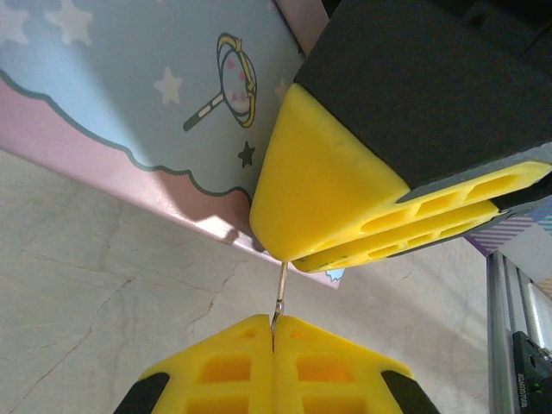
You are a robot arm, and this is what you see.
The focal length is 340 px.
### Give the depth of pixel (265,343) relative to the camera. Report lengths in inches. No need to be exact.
3 inches

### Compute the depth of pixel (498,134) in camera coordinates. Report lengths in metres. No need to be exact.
0.05 metres

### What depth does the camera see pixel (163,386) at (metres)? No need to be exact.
0.06 metres

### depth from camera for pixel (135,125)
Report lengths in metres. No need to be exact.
0.07 metres

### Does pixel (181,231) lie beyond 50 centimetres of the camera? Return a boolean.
False

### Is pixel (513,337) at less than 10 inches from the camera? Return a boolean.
False

